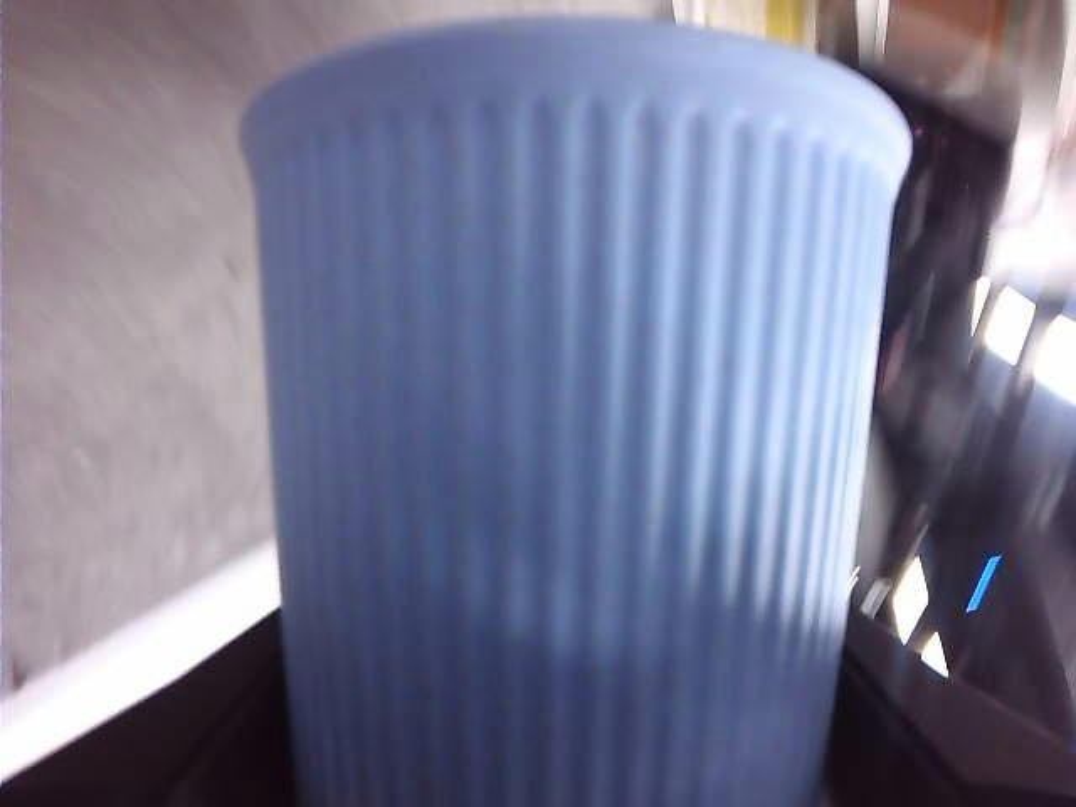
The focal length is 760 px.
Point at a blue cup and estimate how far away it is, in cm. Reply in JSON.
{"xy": [574, 253], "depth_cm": 6.0}
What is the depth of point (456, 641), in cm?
6.5
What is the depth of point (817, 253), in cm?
6.6
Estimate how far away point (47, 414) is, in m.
0.242
